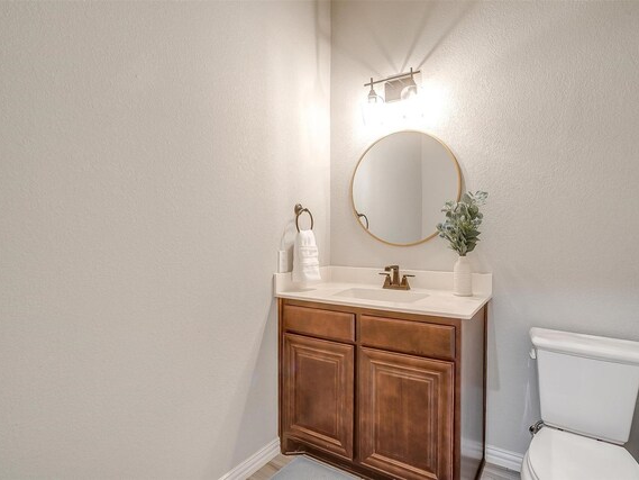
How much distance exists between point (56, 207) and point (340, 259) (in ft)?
5.34

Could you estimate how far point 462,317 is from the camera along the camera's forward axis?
54.4 inches

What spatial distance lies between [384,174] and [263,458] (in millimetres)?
1754

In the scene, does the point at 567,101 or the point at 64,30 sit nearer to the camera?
the point at 64,30

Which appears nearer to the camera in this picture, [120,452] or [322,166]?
[120,452]

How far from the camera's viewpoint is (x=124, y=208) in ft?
4.18

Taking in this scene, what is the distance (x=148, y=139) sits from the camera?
1.35 meters

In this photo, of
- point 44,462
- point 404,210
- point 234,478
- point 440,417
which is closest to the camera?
point 44,462

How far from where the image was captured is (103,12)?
47.5 inches

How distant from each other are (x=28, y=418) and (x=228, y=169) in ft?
3.73

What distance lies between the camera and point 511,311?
70.5 inches

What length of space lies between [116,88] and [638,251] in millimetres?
2235

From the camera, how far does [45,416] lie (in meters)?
1.09

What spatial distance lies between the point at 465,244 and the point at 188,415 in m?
1.53

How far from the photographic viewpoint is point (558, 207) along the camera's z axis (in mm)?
1679

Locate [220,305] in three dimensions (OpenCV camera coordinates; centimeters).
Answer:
(-45, 30, 164)

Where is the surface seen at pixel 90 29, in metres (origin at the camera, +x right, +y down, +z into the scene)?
(-0.74, -0.69, 1.17)

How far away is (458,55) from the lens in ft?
6.46

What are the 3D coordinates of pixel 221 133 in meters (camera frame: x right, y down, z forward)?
(-0.45, -0.49, 1.64)

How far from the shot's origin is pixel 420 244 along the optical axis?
6.88 ft

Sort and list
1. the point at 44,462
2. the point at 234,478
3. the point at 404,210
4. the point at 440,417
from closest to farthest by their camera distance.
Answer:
the point at 44,462 < the point at 440,417 < the point at 234,478 < the point at 404,210

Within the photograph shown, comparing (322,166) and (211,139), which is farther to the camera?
(322,166)

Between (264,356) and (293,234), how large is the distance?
0.71 metres
